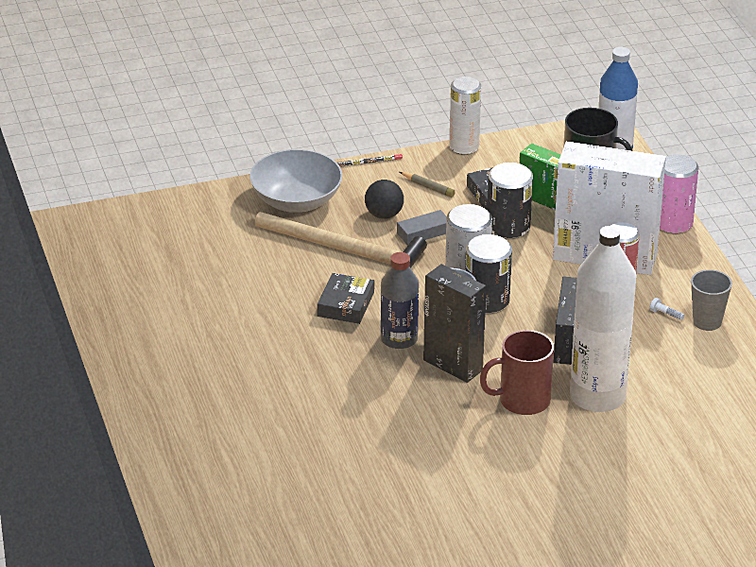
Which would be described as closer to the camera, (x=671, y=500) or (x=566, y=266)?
(x=671, y=500)

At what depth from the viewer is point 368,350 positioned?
13.544ft

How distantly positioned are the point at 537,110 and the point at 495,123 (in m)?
0.118

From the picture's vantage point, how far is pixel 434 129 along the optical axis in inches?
244.33

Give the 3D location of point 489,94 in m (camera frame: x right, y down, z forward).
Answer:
(0.270, -0.458, 6.328)

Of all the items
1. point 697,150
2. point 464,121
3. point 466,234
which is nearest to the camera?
point 466,234

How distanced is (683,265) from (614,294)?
46.7cm

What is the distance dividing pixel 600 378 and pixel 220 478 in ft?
1.962

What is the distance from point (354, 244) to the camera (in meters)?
4.313

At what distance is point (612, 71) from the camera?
4.474 m

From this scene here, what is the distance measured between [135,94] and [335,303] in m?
2.255

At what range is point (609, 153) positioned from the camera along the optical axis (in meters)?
4.222

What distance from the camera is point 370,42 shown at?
651.4 centimetres

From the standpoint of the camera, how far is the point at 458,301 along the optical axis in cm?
398.4

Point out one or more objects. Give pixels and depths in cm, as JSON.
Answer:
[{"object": "bottle", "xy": [620, 94], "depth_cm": 447.8}]

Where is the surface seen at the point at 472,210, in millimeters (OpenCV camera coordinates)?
(155, -119, 4243)

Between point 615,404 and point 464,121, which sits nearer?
point 615,404

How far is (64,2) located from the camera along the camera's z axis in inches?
262.22
